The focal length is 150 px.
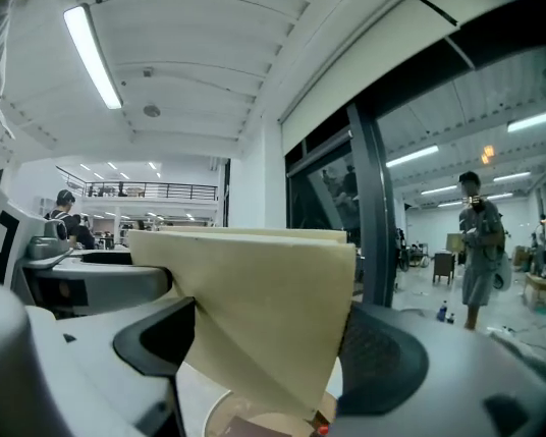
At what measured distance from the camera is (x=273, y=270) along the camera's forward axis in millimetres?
66

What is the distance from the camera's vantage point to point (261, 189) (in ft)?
5.149

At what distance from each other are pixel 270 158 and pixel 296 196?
1.576 ft

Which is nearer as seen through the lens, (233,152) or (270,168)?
(270,168)

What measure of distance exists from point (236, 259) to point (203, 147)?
2.749 meters

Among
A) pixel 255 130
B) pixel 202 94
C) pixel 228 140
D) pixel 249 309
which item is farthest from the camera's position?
pixel 228 140

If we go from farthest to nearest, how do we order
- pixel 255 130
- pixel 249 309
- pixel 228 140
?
pixel 228 140
pixel 255 130
pixel 249 309

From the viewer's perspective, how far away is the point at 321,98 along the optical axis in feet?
3.327

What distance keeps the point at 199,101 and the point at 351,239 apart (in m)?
2.177

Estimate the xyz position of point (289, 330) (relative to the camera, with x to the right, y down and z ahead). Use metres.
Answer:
(0.009, 0.054, 0.063)

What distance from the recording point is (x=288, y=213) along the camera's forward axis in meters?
1.535

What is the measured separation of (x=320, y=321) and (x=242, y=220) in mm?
2199

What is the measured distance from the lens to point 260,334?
6.9 centimetres

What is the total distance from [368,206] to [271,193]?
36.85 inches

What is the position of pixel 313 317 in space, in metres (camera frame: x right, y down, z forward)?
(0.019, 0.044, 0.060)

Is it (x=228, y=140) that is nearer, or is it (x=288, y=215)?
(x=288, y=215)

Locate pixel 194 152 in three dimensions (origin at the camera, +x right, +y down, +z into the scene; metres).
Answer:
(-1.288, -1.119, 2.247)

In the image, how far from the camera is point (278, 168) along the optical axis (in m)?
1.569

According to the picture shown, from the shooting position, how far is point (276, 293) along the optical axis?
65mm

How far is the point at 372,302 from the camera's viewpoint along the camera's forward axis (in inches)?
25.96

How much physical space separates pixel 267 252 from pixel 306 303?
29 millimetres

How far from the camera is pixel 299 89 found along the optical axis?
1.182 metres

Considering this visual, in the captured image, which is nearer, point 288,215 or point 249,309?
point 249,309
